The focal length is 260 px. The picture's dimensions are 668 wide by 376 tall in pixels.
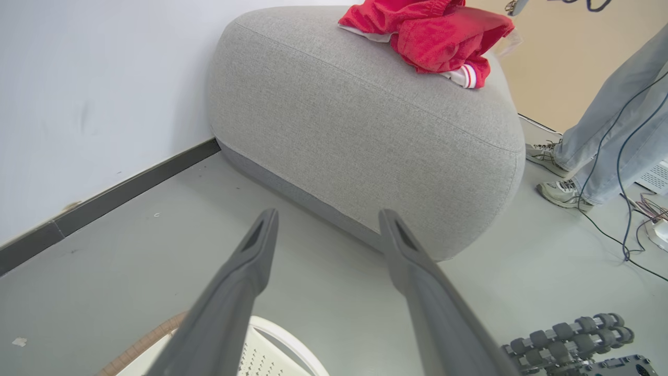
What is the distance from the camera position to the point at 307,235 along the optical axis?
1.736 feet

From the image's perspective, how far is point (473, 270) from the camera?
23.25 inches

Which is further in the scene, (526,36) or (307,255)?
(526,36)

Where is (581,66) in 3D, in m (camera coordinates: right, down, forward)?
(1.373, -0.646, 1.346)

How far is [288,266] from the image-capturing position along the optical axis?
46.8 cm

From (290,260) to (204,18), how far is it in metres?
0.448

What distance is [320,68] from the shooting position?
36.0cm

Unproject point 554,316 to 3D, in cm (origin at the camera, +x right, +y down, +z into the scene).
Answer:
(49.8, 30.2, 55.6)

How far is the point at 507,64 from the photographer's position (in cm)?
149.9

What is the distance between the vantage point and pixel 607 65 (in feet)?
4.224

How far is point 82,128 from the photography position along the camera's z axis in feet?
1.137

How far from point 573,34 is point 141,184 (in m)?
2.008

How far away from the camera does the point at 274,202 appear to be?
0.567 meters

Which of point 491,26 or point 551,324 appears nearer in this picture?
point 491,26

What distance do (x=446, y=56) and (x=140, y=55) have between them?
0.430 meters

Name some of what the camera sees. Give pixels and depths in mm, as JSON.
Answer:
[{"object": "dark baseboard", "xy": [131, 183], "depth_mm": 464}]

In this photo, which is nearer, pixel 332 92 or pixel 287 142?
pixel 332 92

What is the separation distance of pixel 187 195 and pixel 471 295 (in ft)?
2.056
